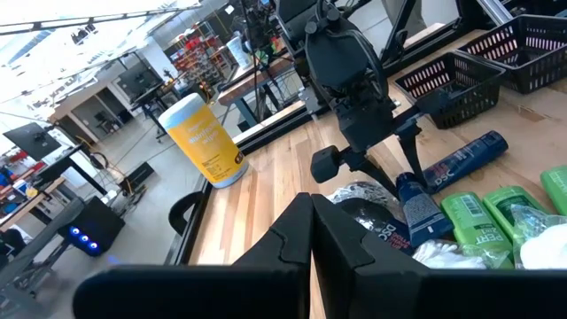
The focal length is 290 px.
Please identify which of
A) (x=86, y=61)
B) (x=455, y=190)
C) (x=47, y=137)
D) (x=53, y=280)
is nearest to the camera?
(x=455, y=190)

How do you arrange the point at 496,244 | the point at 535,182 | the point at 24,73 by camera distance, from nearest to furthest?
1. the point at 496,244
2. the point at 535,182
3. the point at 24,73

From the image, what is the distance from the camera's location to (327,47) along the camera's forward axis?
11.31 inches

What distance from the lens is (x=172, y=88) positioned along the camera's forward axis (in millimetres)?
5458

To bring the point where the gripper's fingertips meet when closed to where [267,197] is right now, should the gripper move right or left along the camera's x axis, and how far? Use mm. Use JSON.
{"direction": "left", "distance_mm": 46}

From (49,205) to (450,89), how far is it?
13.392 ft

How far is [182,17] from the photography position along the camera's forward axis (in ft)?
16.636

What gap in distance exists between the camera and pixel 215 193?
704 millimetres

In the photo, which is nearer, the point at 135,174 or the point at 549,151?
the point at 549,151

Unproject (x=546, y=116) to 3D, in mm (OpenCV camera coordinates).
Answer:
(330, -58, 360)

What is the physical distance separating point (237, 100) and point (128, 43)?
4.324m

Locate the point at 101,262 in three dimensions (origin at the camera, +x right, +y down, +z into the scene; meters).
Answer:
(-1.954, 1.065, 3.016)

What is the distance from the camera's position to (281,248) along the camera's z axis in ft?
0.213

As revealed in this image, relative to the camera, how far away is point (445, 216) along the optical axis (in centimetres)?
29.6

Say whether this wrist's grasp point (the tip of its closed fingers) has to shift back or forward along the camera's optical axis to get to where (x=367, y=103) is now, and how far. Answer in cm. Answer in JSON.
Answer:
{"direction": "forward", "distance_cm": 20.3}

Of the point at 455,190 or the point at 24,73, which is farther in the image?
the point at 24,73

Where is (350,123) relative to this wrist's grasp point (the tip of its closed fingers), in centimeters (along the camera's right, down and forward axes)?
(6.1, -6.2, 20.5)

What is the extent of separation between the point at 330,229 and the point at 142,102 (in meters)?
6.073

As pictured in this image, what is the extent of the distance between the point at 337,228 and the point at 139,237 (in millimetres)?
3478

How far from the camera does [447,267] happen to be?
0.814ft

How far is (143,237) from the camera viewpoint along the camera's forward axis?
3049mm

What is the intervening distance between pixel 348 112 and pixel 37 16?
5.340 m

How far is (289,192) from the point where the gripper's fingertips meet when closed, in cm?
43.0

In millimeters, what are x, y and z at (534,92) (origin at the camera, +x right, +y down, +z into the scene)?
(354, -99, 403)

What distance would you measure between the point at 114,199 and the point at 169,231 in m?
1.839

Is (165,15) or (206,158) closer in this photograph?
(206,158)

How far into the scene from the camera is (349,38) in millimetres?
283
